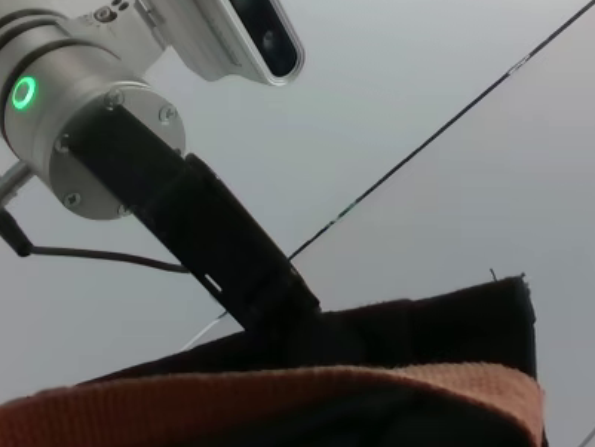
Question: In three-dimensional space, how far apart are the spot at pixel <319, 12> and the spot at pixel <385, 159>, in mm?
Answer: 183 millimeters

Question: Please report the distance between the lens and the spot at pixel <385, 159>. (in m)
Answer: 0.984 meters

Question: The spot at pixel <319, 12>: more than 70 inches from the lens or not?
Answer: no

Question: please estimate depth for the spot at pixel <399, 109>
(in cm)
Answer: 97.6 centimeters

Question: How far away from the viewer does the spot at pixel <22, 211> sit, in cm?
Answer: 77.6 centimeters

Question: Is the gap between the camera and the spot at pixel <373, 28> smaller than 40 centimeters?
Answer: no

